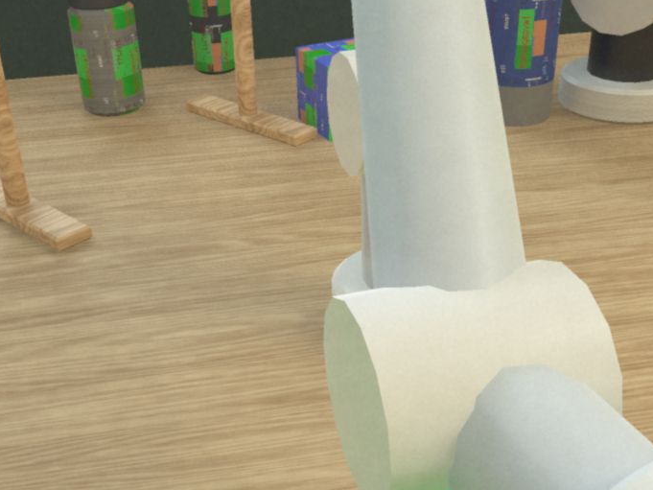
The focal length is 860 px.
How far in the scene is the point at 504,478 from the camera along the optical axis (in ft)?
0.778

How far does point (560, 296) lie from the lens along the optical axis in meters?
0.269

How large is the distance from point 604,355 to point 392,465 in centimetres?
7.3

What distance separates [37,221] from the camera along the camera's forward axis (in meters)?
0.663

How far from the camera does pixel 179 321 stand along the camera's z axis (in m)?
0.560

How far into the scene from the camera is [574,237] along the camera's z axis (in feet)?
2.120

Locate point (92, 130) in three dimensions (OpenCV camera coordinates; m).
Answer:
(-0.236, -0.115, 0.862)

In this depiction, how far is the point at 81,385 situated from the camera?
50.4 cm

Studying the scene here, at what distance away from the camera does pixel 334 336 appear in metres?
0.289

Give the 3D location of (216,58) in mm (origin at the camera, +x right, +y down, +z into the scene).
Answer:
(-129, -217, 997)

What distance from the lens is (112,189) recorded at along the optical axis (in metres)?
0.739

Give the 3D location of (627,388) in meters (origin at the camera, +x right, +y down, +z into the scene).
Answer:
(0.170, 0.081, 0.492)

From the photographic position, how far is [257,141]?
2.710 ft

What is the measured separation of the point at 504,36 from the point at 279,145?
0.233m

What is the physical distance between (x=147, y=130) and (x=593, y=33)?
45.3cm

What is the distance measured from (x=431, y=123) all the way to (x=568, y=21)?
4.052 feet
